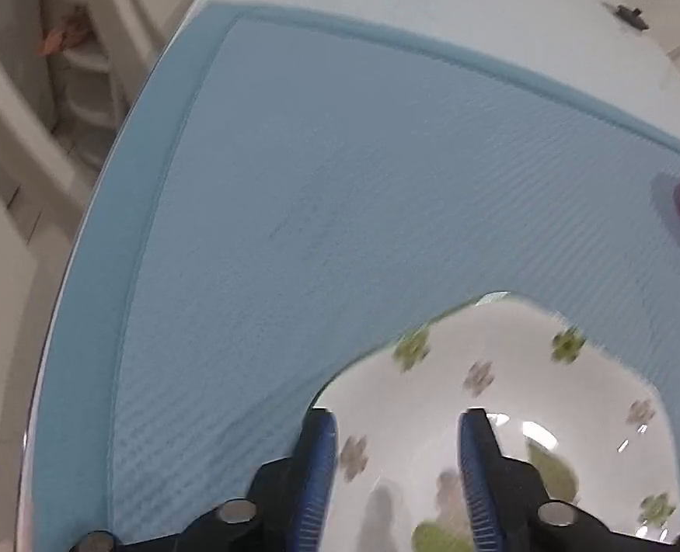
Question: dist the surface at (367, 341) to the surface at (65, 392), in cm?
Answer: Somewhere around 14.3 cm.

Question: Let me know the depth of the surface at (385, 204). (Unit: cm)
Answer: Roughly 27.4 cm.

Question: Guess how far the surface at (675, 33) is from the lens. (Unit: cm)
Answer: Its depth is about 76.1 cm.

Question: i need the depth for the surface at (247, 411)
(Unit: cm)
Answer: I'd estimate 19.6 cm.

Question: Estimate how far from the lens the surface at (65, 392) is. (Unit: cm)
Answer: 17.8 cm or so.

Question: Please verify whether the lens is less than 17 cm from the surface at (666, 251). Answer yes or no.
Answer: No

